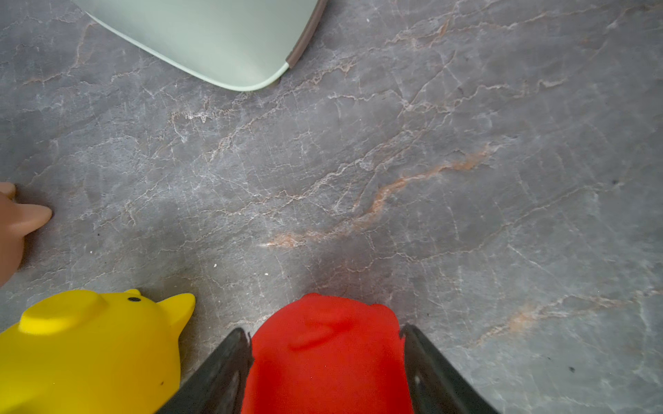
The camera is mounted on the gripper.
Aligning the claw with the yellow piggy bank in the gripper's own frame takes 12.8 centimeters left and 3.6 centimeters down.
